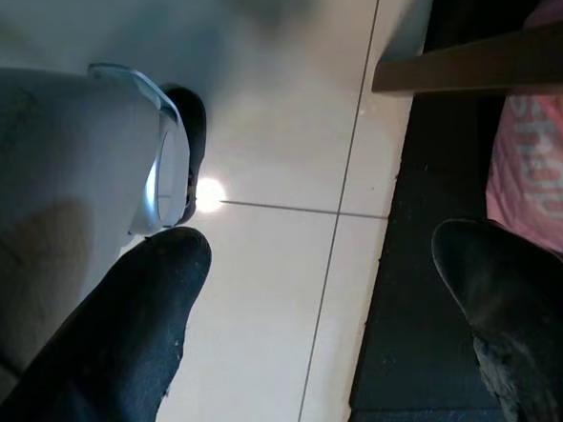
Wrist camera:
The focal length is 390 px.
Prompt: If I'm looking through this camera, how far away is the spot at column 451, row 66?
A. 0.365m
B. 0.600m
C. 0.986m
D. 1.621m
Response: A

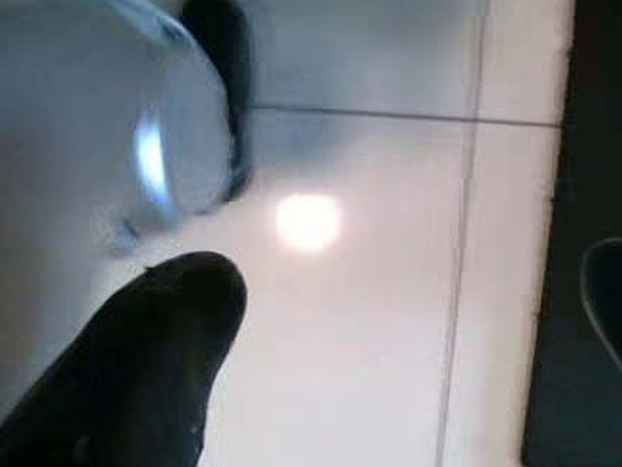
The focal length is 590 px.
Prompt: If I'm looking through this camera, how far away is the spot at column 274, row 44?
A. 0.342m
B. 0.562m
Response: B

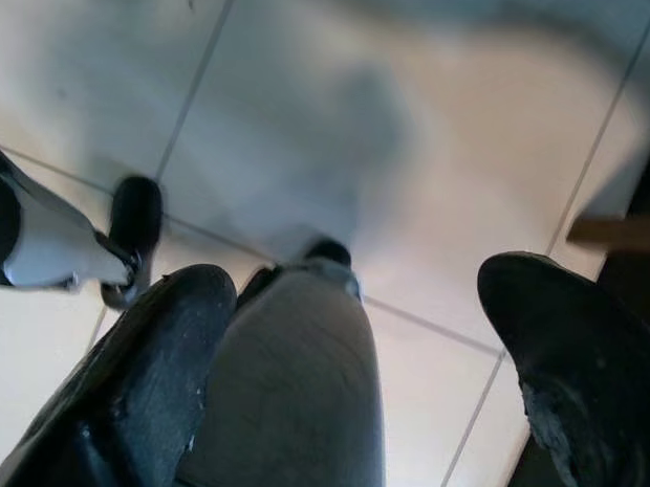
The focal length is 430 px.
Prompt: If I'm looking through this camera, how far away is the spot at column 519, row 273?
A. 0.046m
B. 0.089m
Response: B

